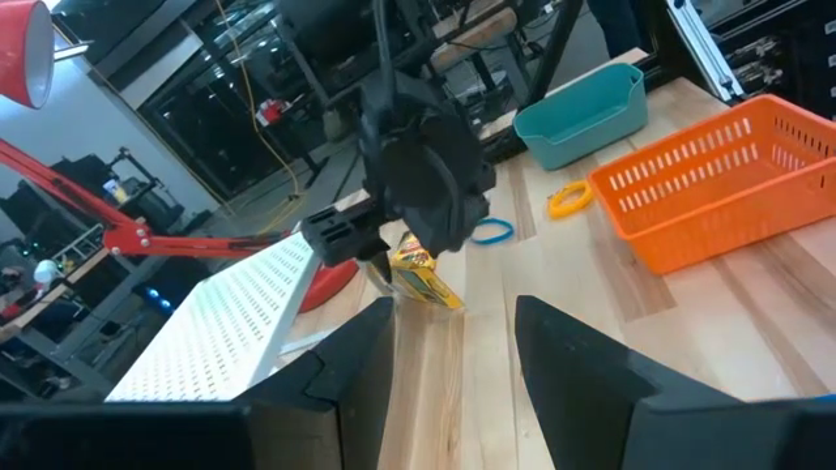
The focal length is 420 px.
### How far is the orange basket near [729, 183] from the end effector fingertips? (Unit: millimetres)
372 millimeters

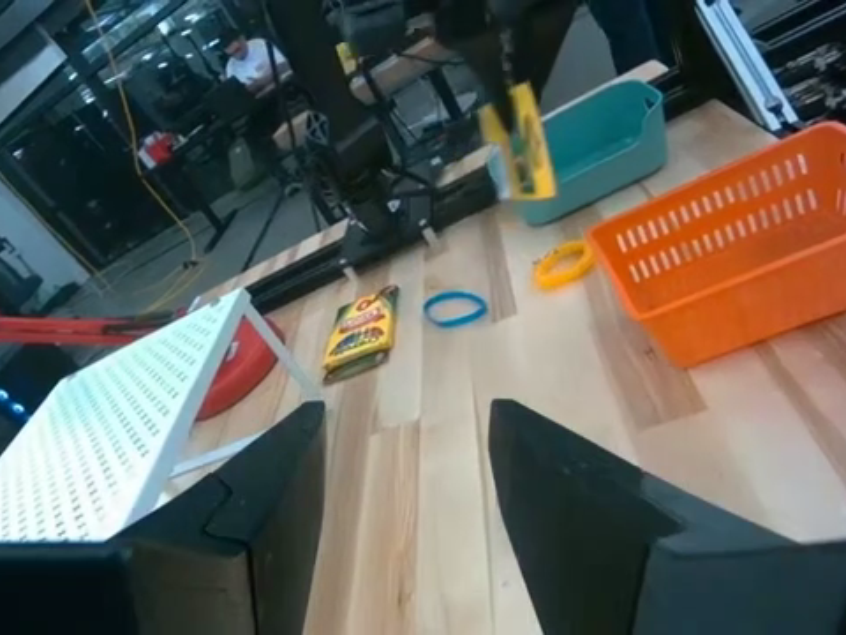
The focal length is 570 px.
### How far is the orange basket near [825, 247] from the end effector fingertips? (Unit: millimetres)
275 millimeters

